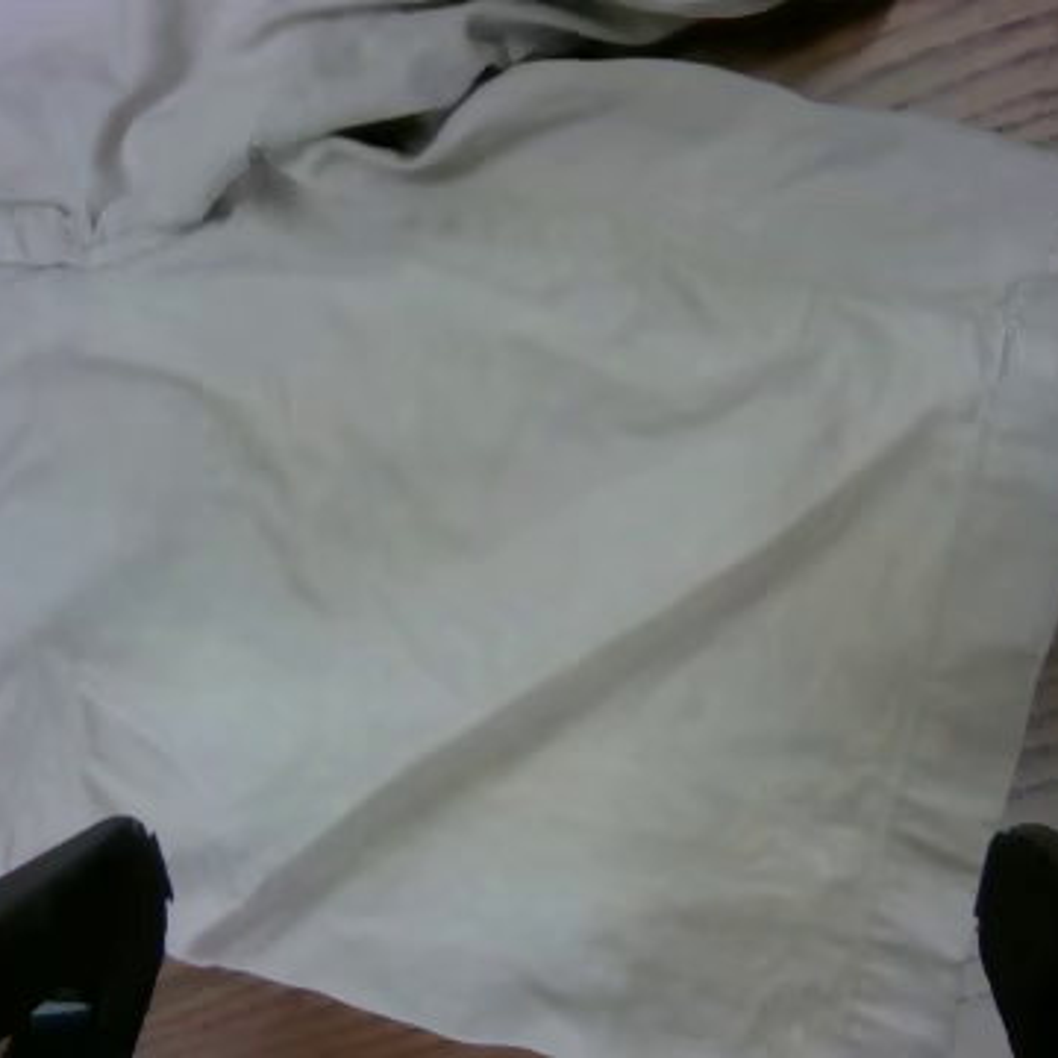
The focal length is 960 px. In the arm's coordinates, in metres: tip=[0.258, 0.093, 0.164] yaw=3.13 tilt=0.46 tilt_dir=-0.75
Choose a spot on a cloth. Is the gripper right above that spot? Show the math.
Cloth: pixel (456, 533)
Going straight down, the gripper lands at: (798, 582)
Gap right in the image ≈ -0.104 m
Gap up in the image ≈ 0.008 m
Image right, in the arm's axes = (cos(yaw), sin(yaw)) = (cos(3.13), sin(3.13)) = (-1.000, 0.012)
Image up, in the arm's axes = (-sin(yaw), cos(yaw)) = (-0.012, -1.000)
Move = gap right · image right + gap up · image up = -0.104 · (-1.000, 0.012) + 0.008 · (-0.012, -1.000) = (0.104, -0.009) m
Target = tip + move = (0.258, 0.093) + (0.104, -0.009) = (0.362, 0.084) m
Distance to move = √(0.104² + (-0.009)²) = 0.104 m
Lined up (within 0.02 m)? 0.104 ≥ 0.02, so no
